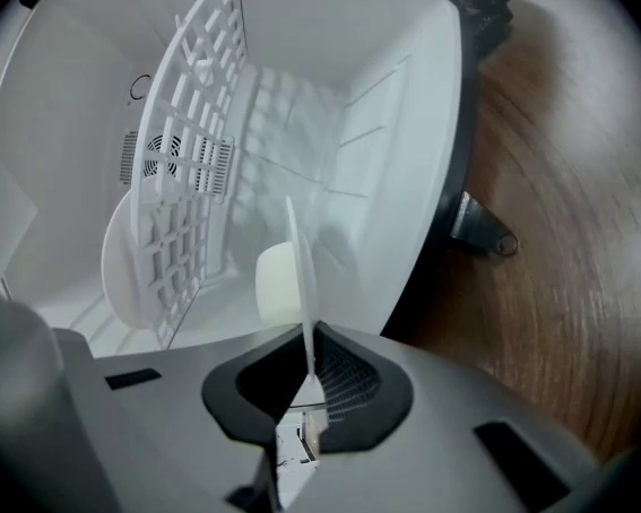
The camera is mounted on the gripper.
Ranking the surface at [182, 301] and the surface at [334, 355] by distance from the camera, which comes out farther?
The surface at [182, 301].
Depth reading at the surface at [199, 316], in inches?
Around 7.3 inches.
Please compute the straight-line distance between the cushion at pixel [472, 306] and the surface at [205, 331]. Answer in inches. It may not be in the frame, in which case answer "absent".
absent
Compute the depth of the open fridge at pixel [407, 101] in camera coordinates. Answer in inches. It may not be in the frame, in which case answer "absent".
Around 3.8 inches.
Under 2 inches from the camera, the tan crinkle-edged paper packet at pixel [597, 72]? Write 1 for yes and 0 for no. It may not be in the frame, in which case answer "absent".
absent
